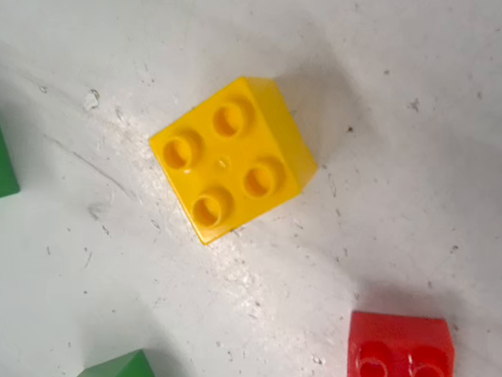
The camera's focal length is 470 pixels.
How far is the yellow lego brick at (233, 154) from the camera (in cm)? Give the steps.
Real size ≈ 3.0 cm
Opposite edges: (205, 101), (264, 212)
Size in pixels = sqrt((264 - 205)^2 + (212 - 101)^2) = 126 px
Depth = focal length * real size / size in pixels = 470 * 3.0 / 126 = 11.2 cm
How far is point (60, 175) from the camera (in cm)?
18.1
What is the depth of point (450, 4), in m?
0.136
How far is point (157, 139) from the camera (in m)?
0.126
